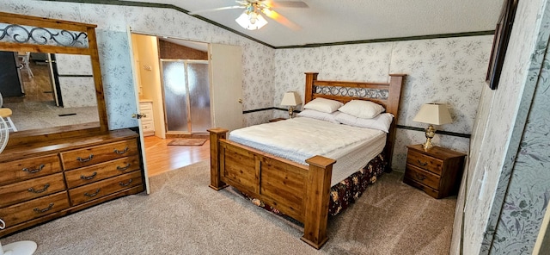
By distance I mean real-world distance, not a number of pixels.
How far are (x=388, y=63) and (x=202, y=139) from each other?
3918 mm

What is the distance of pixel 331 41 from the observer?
3.89 meters

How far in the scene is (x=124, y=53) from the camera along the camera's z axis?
2.82m

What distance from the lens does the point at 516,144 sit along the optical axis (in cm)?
60

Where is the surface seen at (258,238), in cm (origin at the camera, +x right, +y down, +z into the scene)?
(-15, 99, 210)

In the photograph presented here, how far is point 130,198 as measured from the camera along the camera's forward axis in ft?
8.77

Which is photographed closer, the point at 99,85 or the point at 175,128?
the point at 99,85

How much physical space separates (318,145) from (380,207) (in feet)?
3.35

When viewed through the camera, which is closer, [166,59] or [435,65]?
[435,65]

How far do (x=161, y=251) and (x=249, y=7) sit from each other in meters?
2.33

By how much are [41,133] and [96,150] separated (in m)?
0.54

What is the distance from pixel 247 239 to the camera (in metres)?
2.09

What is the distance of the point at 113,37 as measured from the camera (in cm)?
273

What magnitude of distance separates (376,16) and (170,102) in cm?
434

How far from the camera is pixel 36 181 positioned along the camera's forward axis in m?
2.10

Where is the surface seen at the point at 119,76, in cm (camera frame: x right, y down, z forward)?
(-189, -62, 283)

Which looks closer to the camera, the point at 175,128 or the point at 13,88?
the point at 13,88

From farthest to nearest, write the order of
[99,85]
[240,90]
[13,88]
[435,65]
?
[240,90] > [435,65] > [99,85] > [13,88]

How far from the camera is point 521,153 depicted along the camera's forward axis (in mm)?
594

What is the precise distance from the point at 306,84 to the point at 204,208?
2847 millimetres

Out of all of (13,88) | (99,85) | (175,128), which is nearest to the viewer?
(13,88)

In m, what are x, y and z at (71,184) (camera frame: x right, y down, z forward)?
(-2.00, 0.56, 2.30)

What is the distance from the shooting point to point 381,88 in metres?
3.53
